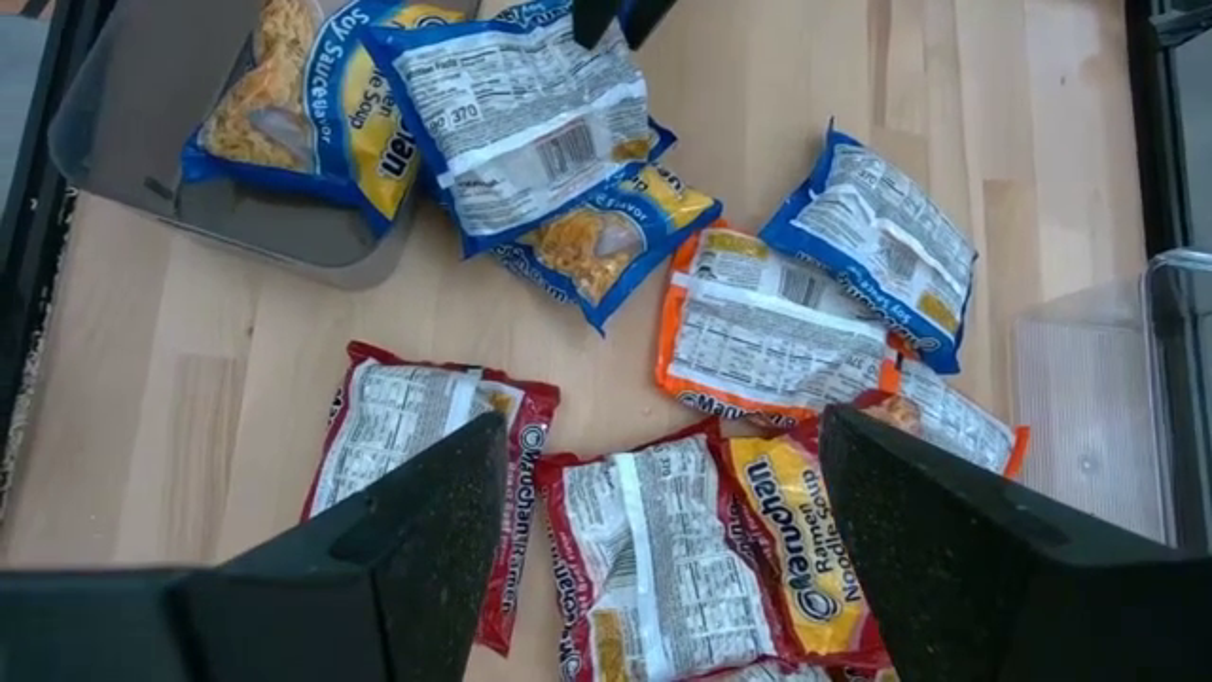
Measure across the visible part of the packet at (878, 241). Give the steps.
Actual size ≈ 12.3 cm
Edge pixels: (803, 184), (965, 306)
Apparent size = √((965 − 803)² + (306 − 184)²) = 203 px
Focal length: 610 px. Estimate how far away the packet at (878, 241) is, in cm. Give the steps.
Distance from the camera = focal length × actual size / apparent size = 610 × 12.3 / 203 = 37.0 cm
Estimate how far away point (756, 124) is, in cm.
41.8
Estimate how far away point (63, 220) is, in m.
0.33
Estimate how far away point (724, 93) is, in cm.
41.7
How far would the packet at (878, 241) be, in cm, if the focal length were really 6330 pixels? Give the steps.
Distance from the camera = focal length × actual size / apparent size = 6330 × 12.3 / 203 = 383.5 cm
